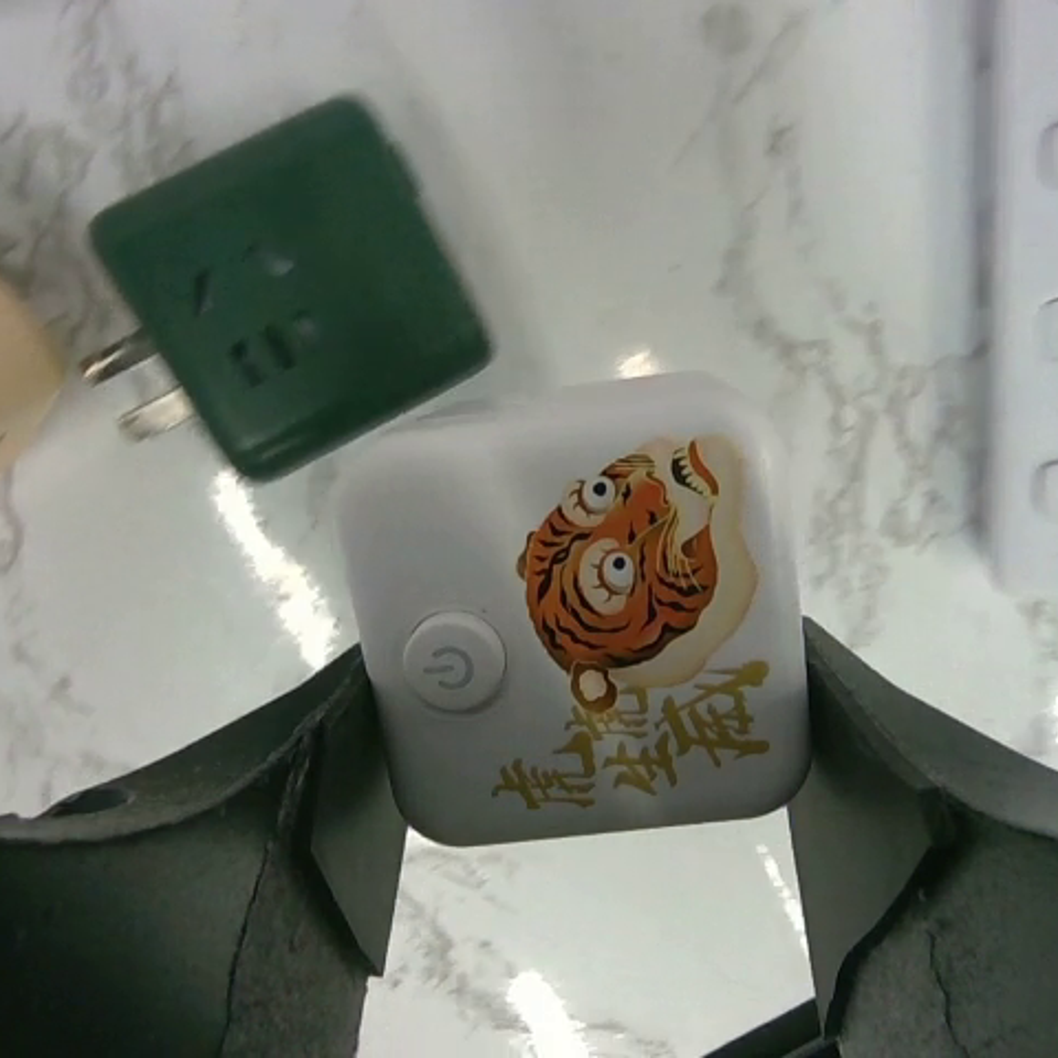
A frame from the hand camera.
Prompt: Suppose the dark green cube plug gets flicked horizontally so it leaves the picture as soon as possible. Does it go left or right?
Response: left

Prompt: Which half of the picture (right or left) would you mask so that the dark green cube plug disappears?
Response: left

